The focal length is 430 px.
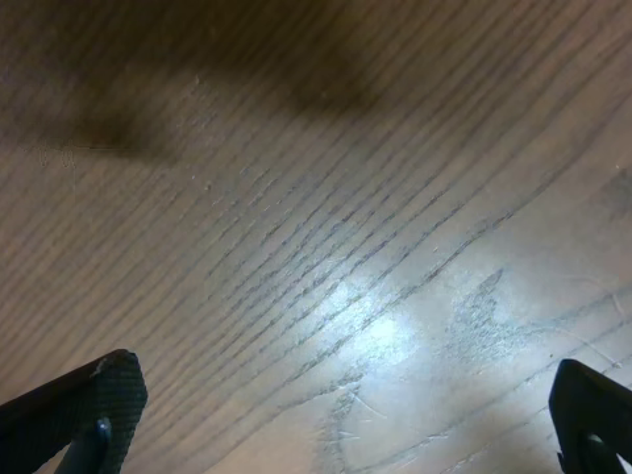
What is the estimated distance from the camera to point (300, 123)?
5.53 inches

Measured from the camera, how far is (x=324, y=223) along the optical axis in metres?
0.153

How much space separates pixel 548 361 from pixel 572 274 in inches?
1.63

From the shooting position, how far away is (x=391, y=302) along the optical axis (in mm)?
165

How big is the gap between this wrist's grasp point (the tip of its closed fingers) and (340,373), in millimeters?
85

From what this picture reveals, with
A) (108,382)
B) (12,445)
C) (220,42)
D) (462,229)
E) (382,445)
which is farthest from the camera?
(382,445)

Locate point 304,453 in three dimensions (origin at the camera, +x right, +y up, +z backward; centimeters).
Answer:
(-0.5, -9.8, -19.3)

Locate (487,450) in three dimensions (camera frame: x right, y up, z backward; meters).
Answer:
(0.080, -0.100, -0.194)

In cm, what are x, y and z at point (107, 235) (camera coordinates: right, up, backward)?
(-7.3, 0.1, -15.5)

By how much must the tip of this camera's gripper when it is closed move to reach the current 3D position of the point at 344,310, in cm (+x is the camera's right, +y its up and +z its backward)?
(0.6, 0.6, -7.1)

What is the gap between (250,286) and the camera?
6.39 inches

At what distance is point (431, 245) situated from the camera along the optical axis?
157mm

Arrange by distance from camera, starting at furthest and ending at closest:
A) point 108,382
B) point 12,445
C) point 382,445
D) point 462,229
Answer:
point 382,445
point 462,229
point 108,382
point 12,445

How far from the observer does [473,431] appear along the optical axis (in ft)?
0.622

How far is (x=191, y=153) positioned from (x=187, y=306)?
58 mm

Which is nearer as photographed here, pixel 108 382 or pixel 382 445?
pixel 108 382

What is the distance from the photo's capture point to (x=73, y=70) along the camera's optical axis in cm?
13.5

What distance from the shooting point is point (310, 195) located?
150 mm

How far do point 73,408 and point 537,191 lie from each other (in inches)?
5.90

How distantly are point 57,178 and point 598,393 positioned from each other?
0.163 metres

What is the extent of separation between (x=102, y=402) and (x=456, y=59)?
0.435ft

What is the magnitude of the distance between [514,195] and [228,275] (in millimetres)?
108

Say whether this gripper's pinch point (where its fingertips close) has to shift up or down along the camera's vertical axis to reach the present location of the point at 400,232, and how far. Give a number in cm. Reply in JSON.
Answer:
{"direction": "up", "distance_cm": 3.6}

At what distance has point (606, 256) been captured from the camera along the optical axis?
6.25 inches

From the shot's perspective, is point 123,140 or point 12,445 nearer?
point 12,445

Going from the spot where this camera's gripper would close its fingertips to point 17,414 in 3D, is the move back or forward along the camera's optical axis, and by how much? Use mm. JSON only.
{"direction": "back", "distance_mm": 28}
